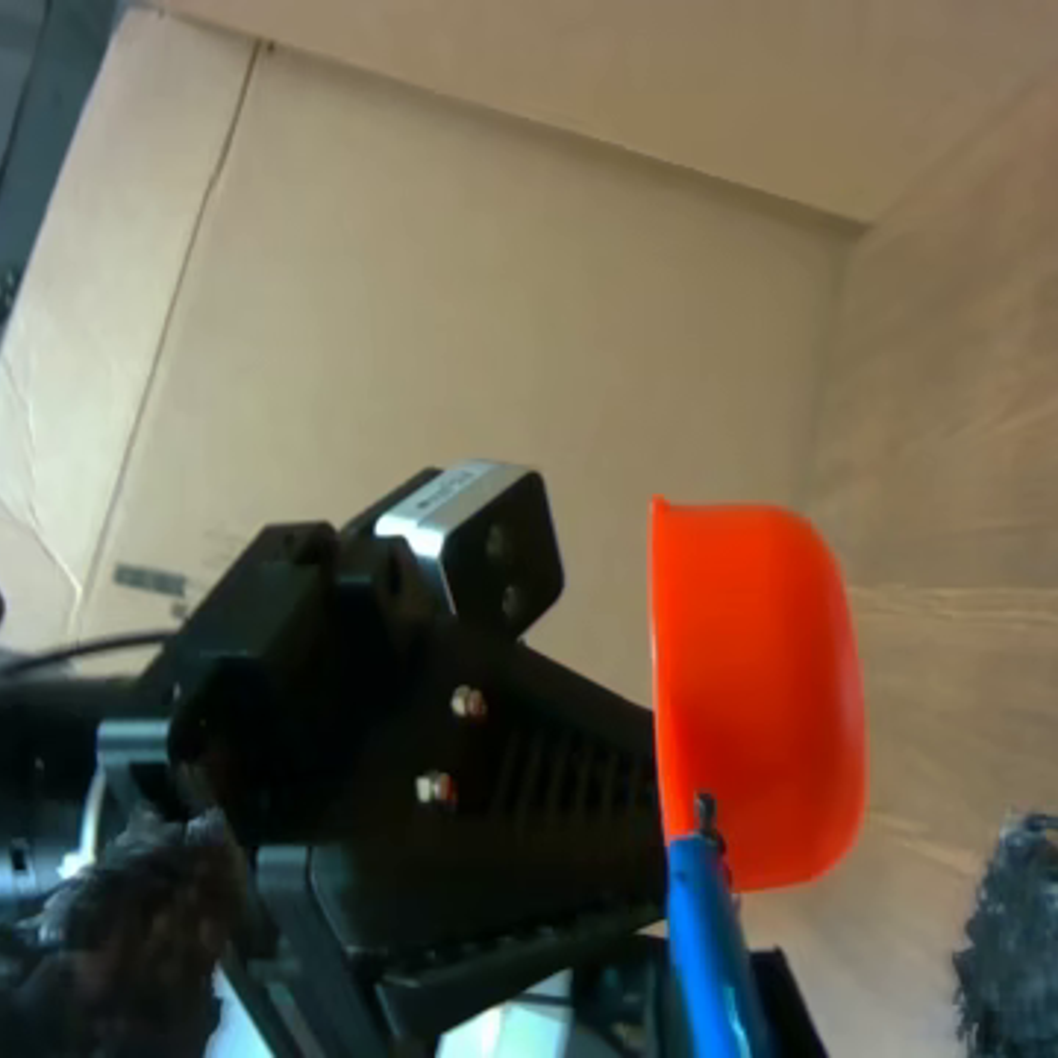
The estimate for the length of the orange scoop is 2.3 in.
